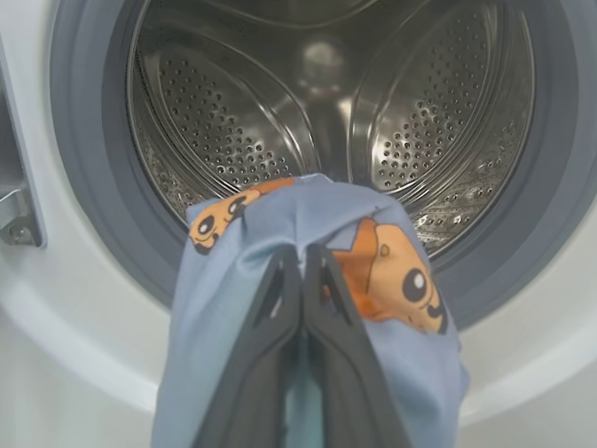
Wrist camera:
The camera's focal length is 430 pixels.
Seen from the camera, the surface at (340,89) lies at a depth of 57.1 cm.
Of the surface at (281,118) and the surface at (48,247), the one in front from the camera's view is the surface at (48,247).
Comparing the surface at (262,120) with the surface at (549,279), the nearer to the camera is the surface at (549,279).
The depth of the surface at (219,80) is 58.1 cm.
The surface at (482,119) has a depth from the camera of 59.3 cm.
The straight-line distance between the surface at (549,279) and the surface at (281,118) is 40.5 cm.
